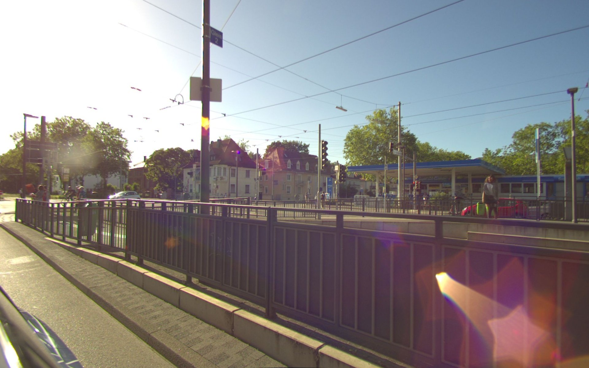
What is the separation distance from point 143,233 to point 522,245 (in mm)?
11358

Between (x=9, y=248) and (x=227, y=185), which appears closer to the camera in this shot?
(x=9, y=248)

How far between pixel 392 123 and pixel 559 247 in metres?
51.7

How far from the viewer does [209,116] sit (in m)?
3.83

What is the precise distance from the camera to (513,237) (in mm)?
9208

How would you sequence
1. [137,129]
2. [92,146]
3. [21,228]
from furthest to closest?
[92,146] > [137,129] > [21,228]

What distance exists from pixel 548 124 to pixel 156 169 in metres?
88.9

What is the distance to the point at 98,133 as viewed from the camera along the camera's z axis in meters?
68.3

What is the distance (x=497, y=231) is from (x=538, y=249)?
134 centimetres

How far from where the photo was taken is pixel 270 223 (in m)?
15.3

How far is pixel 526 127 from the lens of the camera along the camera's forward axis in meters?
70.3

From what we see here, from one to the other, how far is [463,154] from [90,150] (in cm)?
9002

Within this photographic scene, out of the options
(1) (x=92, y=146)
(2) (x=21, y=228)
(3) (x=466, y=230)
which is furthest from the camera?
(1) (x=92, y=146)

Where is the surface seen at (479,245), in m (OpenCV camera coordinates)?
(5.42, 1.73, 8.73)

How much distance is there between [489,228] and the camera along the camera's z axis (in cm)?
975

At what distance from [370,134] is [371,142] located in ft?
16.1

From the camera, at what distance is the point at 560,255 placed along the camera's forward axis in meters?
7.45

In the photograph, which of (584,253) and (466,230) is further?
(466,230)

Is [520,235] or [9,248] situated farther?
[520,235]

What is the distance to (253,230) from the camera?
11.9 metres

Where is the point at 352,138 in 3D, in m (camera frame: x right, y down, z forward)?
(11.94, -8.27, 58.36)

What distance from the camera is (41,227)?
9.63 metres

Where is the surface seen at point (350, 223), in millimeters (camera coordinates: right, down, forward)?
(2591, 1699, 13138)
